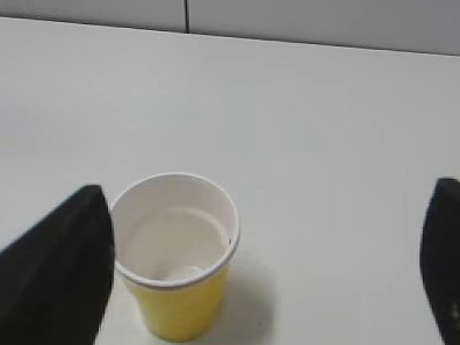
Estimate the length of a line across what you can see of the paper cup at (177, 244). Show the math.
True size ~ 9.4 cm
Opposite edges: (172, 173), (184, 339)
Size in the image = sqrt((184 - 172)**2 + (339 - 173)**2) = 166 px
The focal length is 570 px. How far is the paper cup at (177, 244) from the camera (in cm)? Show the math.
Depth = focal length * true size / size in the image = 570 * 9.4 / 166 = 32.3 cm
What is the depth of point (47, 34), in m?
0.542
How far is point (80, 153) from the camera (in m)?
0.434
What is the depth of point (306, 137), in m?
0.459
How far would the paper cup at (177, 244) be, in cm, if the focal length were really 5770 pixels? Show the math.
Depth = focal length * true size / size in the image = 5770 * 9.4 / 166 = 326.7 cm
